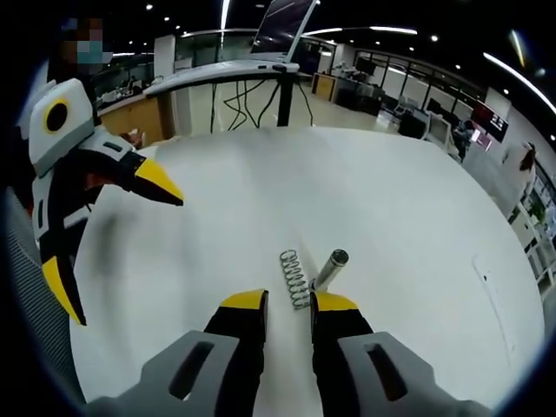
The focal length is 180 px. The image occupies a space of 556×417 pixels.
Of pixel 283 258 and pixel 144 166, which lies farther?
pixel 283 258

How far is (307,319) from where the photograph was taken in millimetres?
131

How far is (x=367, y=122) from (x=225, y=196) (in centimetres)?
421.9

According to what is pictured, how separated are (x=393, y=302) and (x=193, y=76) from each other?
39.8 centimetres

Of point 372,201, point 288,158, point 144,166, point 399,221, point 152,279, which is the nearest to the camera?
point 144,166

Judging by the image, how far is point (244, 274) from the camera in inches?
6.03

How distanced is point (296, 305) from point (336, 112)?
4.335 meters

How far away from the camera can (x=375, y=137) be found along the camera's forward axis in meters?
0.450

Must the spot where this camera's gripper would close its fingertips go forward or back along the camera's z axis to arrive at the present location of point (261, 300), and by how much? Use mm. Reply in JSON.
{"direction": "back", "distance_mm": 32}

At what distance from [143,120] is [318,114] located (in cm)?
304.6

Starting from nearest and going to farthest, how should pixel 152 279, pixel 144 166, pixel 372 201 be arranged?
pixel 144 166 → pixel 152 279 → pixel 372 201

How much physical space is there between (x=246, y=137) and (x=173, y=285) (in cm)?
30.0

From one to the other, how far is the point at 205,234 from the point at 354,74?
560.8 cm

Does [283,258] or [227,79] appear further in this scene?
[227,79]

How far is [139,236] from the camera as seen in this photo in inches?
6.29

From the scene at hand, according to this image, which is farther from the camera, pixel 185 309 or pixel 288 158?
pixel 288 158

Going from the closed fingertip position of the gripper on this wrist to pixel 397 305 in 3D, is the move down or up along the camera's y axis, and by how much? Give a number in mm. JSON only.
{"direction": "down", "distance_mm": 31}

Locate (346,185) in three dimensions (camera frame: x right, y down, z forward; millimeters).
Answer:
(91, -40, 263)

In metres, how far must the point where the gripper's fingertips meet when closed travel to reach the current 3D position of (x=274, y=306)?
0.023

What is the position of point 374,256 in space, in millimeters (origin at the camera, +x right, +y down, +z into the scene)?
(97, 49, 180)

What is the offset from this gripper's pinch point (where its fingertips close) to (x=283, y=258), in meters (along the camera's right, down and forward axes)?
(-0.006, -0.018, 0.043)

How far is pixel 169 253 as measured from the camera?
0.155 meters

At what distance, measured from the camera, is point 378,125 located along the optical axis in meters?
3.520

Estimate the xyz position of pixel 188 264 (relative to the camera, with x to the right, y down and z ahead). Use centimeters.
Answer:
(-9.1, 4.9, 15.1)

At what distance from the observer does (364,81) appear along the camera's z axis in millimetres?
3845

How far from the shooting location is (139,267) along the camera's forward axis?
0.448ft

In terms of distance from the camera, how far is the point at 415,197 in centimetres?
27.1
